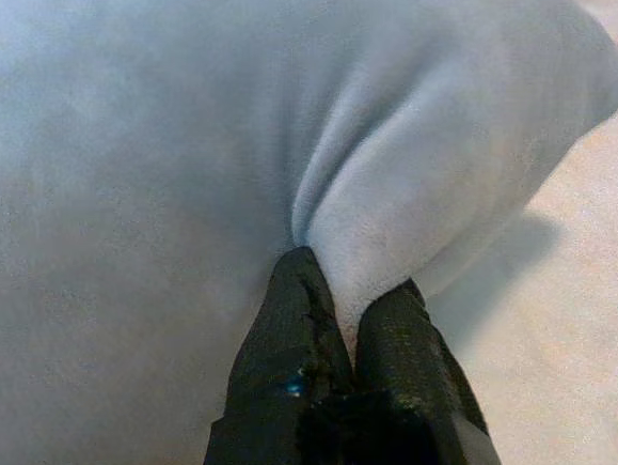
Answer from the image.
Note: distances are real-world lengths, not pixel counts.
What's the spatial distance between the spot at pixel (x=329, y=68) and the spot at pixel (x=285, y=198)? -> 0.031 m
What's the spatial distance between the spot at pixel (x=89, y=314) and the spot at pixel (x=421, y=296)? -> 0.067 m
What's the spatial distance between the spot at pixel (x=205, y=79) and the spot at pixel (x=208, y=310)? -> 0.053 m
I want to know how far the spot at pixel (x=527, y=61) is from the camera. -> 0.116 m
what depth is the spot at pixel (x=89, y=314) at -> 0.088 m
